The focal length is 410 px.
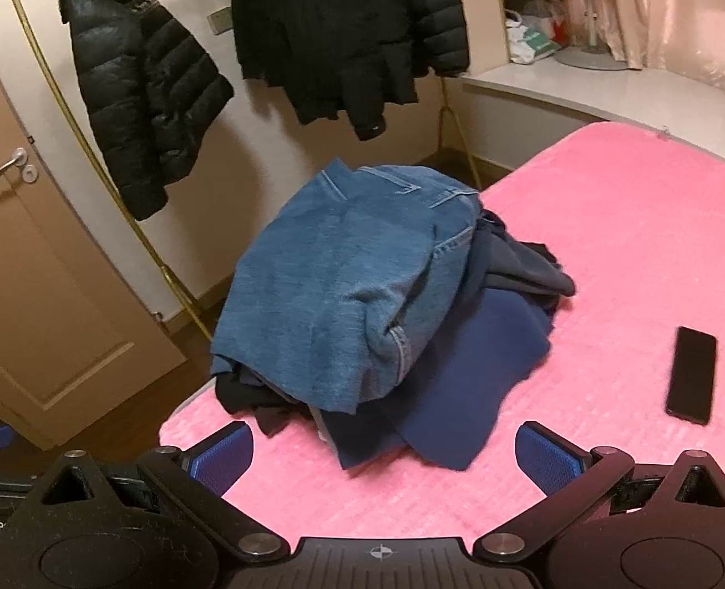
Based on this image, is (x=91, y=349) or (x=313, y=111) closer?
(x=313, y=111)

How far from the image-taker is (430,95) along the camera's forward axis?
1743 millimetres

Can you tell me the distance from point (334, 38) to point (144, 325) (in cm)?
114.4

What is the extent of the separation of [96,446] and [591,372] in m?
1.67

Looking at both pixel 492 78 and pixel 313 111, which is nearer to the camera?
pixel 313 111

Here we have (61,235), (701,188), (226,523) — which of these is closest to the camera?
(226,523)

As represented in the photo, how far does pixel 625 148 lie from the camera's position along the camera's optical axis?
90.6cm

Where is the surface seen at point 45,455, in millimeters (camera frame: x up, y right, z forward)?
(-654, -1392, 1291)

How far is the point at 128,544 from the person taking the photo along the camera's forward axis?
0.05m

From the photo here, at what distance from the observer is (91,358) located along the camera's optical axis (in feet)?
4.26

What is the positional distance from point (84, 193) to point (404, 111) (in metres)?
1.36

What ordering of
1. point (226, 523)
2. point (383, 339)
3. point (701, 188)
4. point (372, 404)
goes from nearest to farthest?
point (226, 523), point (383, 339), point (372, 404), point (701, 188)

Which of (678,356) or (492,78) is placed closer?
(678,356)

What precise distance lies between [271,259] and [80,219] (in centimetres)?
103.8

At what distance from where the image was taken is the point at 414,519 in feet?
1.48

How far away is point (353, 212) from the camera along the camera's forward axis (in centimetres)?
42.3

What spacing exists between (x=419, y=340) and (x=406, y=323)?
0.02 meters

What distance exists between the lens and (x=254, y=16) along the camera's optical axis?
39.92 inches

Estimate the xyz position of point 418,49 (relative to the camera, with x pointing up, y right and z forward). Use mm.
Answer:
(602, 127, 876)

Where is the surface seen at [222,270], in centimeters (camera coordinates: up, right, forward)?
(10.3, -58.0, 164.7)

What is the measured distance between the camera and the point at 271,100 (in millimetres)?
1399

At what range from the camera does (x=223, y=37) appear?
1162 mm

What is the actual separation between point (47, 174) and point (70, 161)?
16.6 cm
